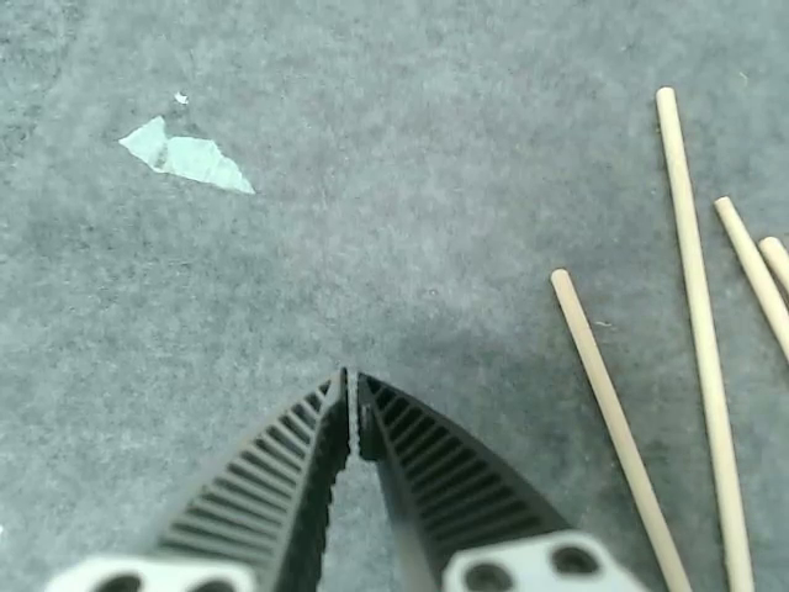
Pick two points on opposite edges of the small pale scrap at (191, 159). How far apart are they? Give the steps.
Real span ~ 4.0 cm
Edges: (132, 131), (253, 189)
Span in pixels = sqrt((253 - 132)**2 + (189 - 131)**2) = 134 px
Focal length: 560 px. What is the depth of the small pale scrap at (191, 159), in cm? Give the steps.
Depth = focal length * real span / span in pixels = 560 * 4.0 / 134 = 16.7 cm
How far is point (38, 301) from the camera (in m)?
0.158
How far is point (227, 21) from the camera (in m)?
0.172
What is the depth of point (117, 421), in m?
0.153
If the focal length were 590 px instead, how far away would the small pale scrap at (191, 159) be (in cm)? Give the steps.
Depth = focal length * real span / span in pixels = 590 * 4.0 / 134 = 17.6 cm
